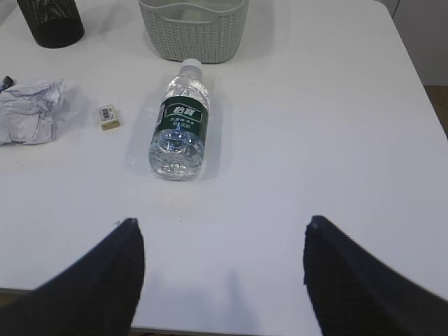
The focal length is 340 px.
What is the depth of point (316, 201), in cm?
37.9
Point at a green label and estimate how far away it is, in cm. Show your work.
Location: (183, 113)
Opposite edges: (159, 112), (207, 122)
Apparent size = √((207 − 159)² + (122 − 112)²) = 49 px
Actual size ≈ 5.6 cm
Depth = focal length × actual size ÷ apparent size = 340 × 5.6 ÷ 49 = 38.9 cm
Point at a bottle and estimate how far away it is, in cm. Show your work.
Location: (178, 143)
Opposite edges: (158, 116), (207, 122)
Apparent size = √((207 − 158)² + (122 − 116)²) = 49 px
Actual size ≈ 5.7 cm
Depth = focal length × actual size ÷ apparent size = 340 × 5.7 ÷ 49 = 39.6 cm
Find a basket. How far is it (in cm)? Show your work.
Location: (199, 29)
Opposite edges: (148, 31), (242, 31)
Apparent size = 242 − 148 = 94 px
Actual size ≈ 13.7 cm
Depth = focal length × actual size ÷ apparent size = 340 × 13.7 ÷ 94 = 49.6 cm
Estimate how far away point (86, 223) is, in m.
0.36
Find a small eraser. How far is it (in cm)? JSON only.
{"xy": [108, 115], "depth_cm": 44.4}
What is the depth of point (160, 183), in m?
0.39
